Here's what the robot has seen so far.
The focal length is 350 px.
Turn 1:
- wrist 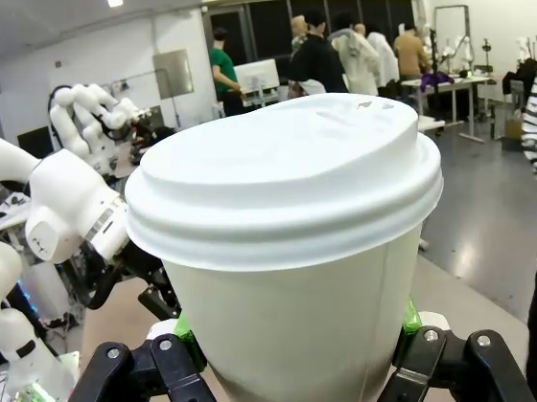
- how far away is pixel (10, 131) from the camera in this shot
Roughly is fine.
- 5.0 meters
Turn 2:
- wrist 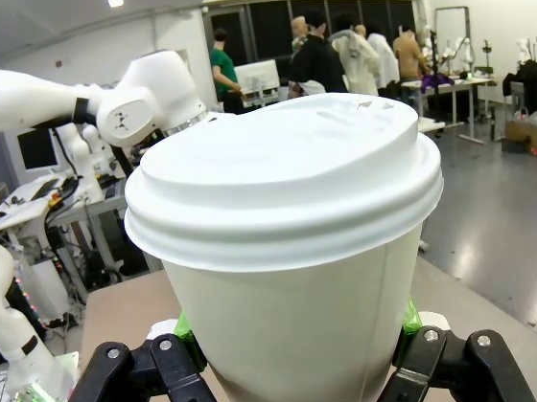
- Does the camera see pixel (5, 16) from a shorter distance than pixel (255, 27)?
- Yes
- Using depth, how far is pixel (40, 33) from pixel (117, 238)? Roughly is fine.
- 4.1 meters
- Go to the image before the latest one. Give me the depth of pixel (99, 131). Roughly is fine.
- 2.6 meters
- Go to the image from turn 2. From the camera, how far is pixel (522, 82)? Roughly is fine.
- 3.2 meters
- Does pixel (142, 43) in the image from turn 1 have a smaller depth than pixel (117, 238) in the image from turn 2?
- No
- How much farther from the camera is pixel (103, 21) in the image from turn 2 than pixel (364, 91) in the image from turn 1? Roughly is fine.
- 1.9 meters
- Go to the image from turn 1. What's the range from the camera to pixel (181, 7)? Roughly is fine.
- 5.5 meters
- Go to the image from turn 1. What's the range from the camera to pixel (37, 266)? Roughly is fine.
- 2.0 meters
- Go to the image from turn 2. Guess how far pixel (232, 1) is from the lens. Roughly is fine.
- 5.6 meters
